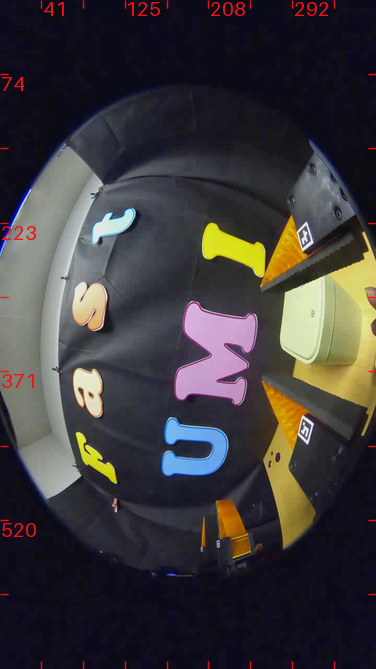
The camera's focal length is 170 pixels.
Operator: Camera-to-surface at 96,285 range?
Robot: 53.6 centimeters.
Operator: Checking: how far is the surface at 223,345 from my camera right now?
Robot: 55.4 centimeters.
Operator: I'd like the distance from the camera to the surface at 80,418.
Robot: 50.6 centimeters.
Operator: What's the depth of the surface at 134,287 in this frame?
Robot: 53.9 centimeters.
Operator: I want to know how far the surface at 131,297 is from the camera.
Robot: 54.0 centimeters.
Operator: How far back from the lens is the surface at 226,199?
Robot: 54.4 centimeters.
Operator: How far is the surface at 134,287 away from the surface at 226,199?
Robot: 58.3 centimeters.
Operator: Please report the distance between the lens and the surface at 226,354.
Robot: 55.7 centimeters.
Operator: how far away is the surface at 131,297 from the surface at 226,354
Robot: 42.1 centimeters.
